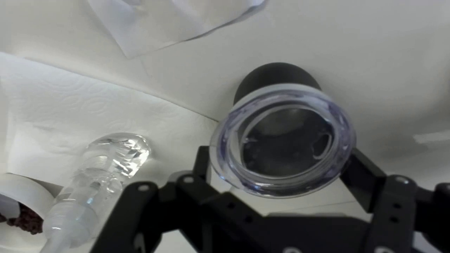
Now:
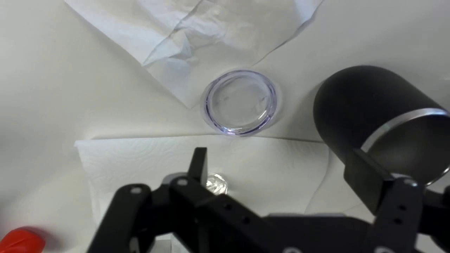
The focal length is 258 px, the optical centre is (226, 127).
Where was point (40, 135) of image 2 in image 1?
out of view
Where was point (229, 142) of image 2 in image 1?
[159, 106]
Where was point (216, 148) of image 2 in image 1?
[145, 108]
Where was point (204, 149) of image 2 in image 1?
moved
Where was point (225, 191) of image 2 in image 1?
[147, 157]
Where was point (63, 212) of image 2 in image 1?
out of view
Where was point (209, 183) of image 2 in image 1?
[132, 143]
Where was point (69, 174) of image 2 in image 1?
out of view
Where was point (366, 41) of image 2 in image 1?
[306, 48]
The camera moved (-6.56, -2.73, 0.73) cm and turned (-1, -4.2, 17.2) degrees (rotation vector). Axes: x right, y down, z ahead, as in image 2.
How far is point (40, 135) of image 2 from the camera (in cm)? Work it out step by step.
In image 1: out of view, so can't triangulate
Depth by eye ≈ 28.2 cm
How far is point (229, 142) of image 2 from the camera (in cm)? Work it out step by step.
In image 1: (159, 106)
Lens distortion: small
With the camera's turn undone = (159, 106) rotated by (1, 4.2, -17.2) degrees = (175, 120)
Parallax in x = 175 - 229 = -54 px
Pixels from centre = 175 - 226 = -51 px
Depth = (focal length · move right - pixels from centre · move ahead) / parallax = (258 · (-6.56) - (-51) · 0.73) / (-54) = (-1692.48 - (-37.23)) / (-54) = -1655.25 / (-54) = 30.7 cm
